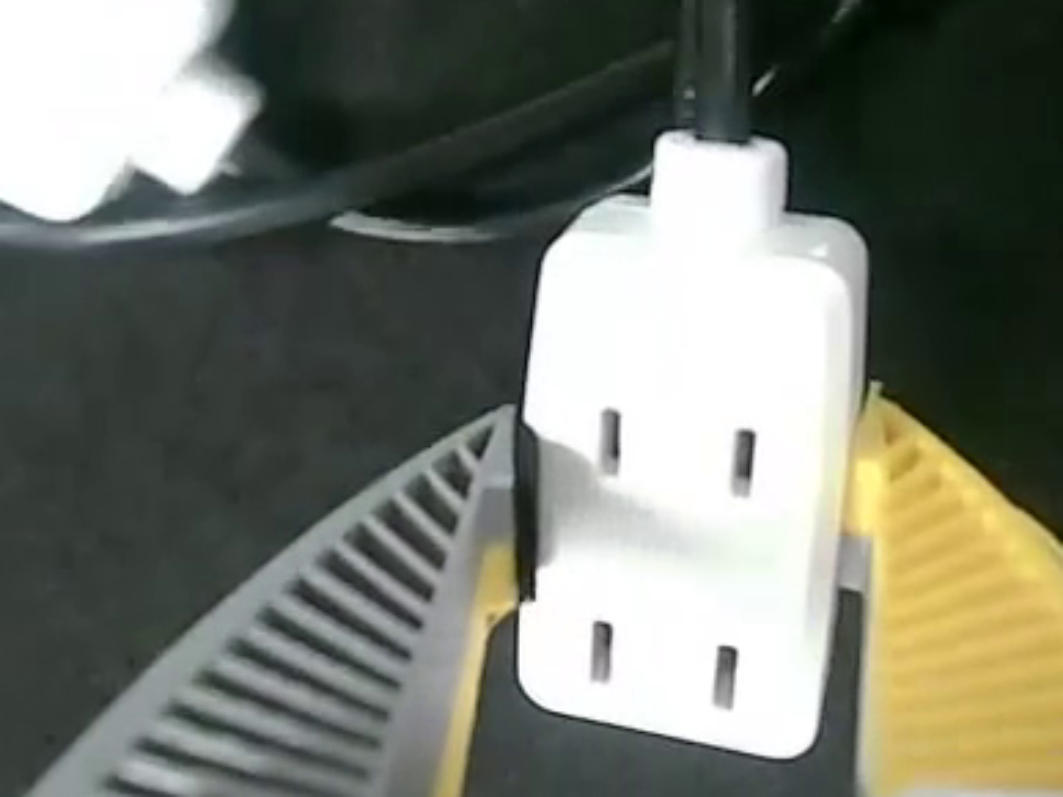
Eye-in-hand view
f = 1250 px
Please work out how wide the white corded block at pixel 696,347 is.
About 0.031 metres
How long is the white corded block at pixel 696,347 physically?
About 0.059 metres
